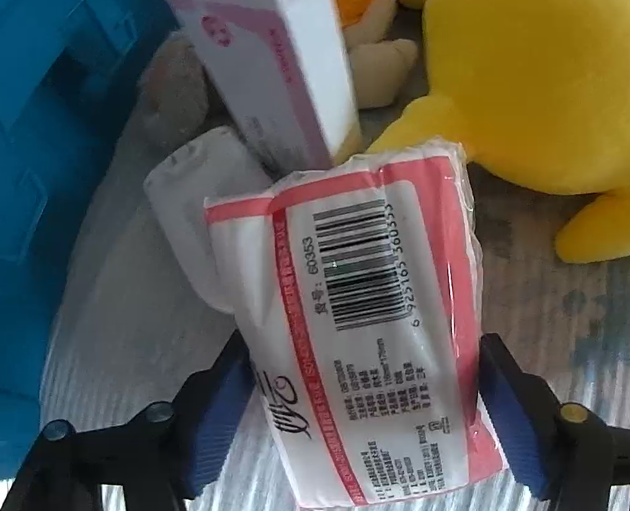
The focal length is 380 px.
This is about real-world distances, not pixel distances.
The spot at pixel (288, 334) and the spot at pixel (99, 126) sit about 23 cm from each other.
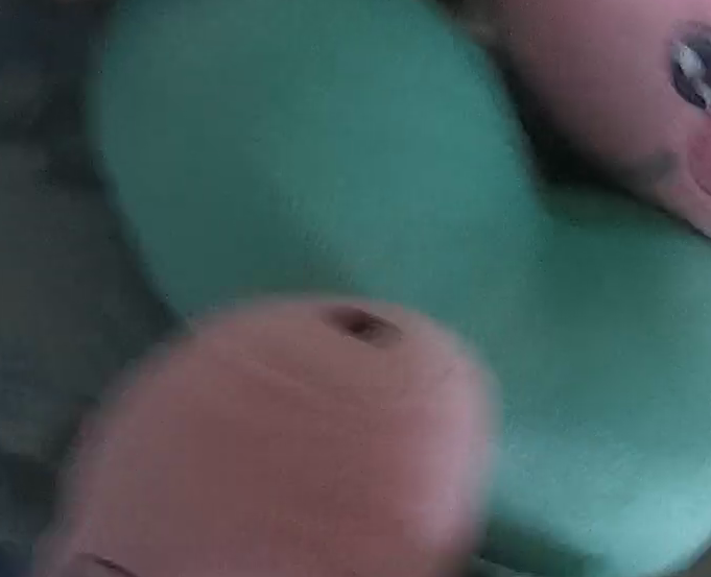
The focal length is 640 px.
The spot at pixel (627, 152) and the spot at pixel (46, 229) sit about 17 cm from each other.
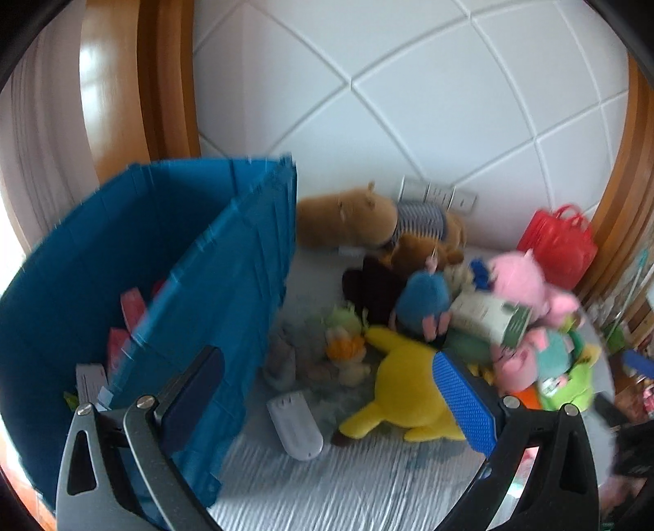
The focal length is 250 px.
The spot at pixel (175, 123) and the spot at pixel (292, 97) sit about 33 cm from each other.
